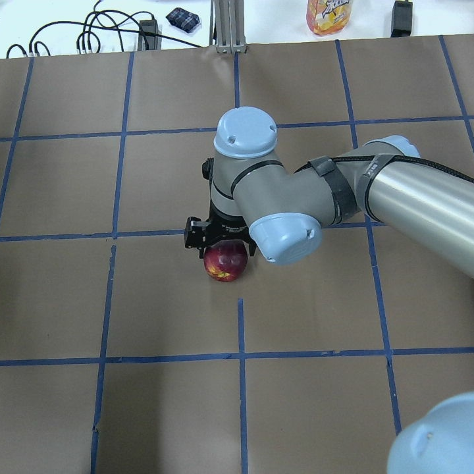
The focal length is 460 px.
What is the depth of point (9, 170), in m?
0.97
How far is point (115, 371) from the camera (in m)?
0.79
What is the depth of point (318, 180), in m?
0.54
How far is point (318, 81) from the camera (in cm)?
102.5
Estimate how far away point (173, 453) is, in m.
0.73
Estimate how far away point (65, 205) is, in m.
0.93
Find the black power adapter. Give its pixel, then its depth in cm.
(154, 42), 116.1 cm
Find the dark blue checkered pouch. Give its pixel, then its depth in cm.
(187, 21), 120.9 cm
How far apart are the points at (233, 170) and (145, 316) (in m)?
0.37
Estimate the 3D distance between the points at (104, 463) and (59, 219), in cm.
45.6
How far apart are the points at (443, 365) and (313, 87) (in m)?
0.62
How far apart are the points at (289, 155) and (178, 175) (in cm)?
23.2
